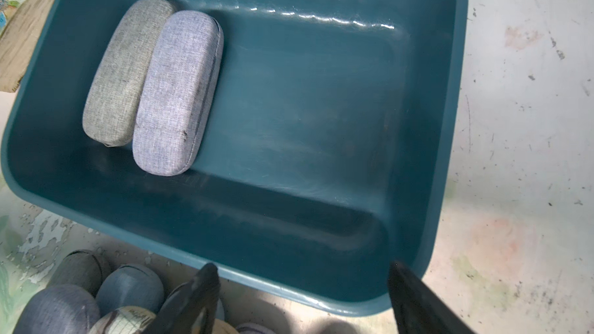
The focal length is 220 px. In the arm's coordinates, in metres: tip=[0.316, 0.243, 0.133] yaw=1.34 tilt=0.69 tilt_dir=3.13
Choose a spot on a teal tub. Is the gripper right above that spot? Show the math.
Teal tub: pixel (306, 197)
Spot straight below the gripper: (317, 228)
Error right in the image ≈ -0.010 m
Error up in the image ≈ 0.026 m
Image right, in the arm's axes = (cos(yaw), sin(yaw)) = (cos(1.34), sin(1.34)) = (0.229, 0.973)
Image up, in the arm's axes = (-sin(yaw), cos(yaw)) = (-0.973, 0.229)
Move = error right × image right + error up × image up = -0.010 × (0.229, 0.973) + 0.026 × (-0.973, 0.229) = (-0.028, -0.004) m
New position = tip + move = (0.316, 0.243) + (-0.028, -0.004) = (0.288, 0.239) m
Distance to move = √((-0.028)² + (-0.004)²) = 0.028 m
Lined up (within 0.02 m)? 0.028 ≥ 0.02, so no
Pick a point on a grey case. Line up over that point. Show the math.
Grey case: pixel (180, 83)
Spot straight below the gripper: (317, 228)
Error right in the image ≈ -0.125 m
Error up in the image ≈ 0.123 m
Image right, in the arm's axes = (cos(yaw), sin(yaw)) = (cos(1.34), sin(1.34)) = (0.229, 0.973)
Image up, in the arm's axes = (-sin(yaw), cos(yaw)) = (-0.973, 0.229)
Move = error right × image right + error up × image up = -0.125 × (0.229, 0.973) + 0.123 × (-0.973, 0.229) = (-0.148, -0.093) m
New position = tip + move = (0.316, 0.243) + (-0.148, -0.093) = (0.168, 0.150) m
Distance to move = √((-0.148)² + (-0.093)²) = 0.175 m
Lined up to begin with (within 0.02 m)? 0.175 ≥ 0.02, so no
